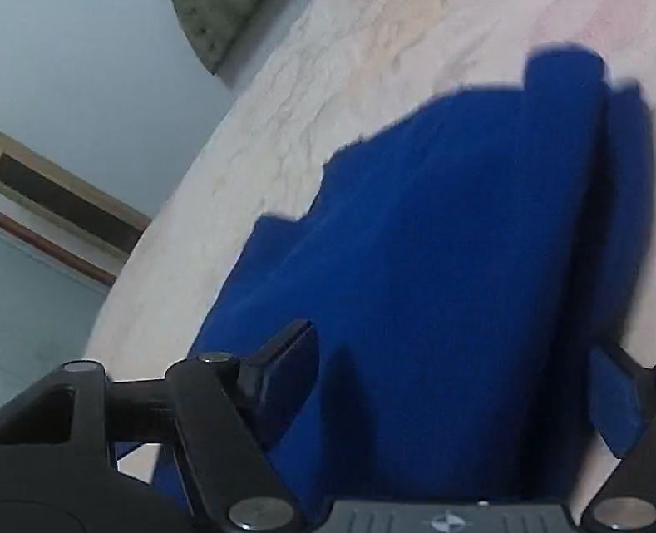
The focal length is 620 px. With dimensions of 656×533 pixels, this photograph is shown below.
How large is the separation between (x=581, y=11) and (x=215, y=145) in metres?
0.592

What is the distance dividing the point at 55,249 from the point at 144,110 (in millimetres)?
523

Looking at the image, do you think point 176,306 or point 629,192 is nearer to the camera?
point 629,192

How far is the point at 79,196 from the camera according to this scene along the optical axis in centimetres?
142.6

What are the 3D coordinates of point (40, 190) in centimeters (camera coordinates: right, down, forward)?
(-71.1, -16.1, 139.3)

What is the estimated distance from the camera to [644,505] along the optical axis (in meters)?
0.057

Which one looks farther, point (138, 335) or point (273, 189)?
point (138, 335)

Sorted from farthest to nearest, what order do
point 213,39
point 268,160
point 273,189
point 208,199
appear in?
point 213,39 → point 208,199 → point 268,160 → point 273,189

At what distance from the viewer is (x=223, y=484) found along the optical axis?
0.069m

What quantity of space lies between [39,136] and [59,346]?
563mm

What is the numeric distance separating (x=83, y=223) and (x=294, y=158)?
3.874ft

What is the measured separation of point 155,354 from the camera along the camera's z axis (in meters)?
0.544

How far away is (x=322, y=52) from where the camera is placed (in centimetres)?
51.2

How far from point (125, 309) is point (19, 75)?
3.458 ft

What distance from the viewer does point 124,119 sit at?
1565mm

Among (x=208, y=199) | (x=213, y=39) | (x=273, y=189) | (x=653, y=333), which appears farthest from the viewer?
(x=213, y=39)

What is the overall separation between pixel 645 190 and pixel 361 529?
0.388ft

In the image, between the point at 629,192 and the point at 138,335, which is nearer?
the point at 629,192

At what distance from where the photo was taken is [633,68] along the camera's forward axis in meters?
0.159

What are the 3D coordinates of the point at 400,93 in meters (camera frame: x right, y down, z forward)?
(0.036, -0.089, 0.310)

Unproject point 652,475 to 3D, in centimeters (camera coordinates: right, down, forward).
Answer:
(3.6, 2.6, 6.2)

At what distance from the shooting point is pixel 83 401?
0.282ft

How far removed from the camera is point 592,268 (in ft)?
0.460
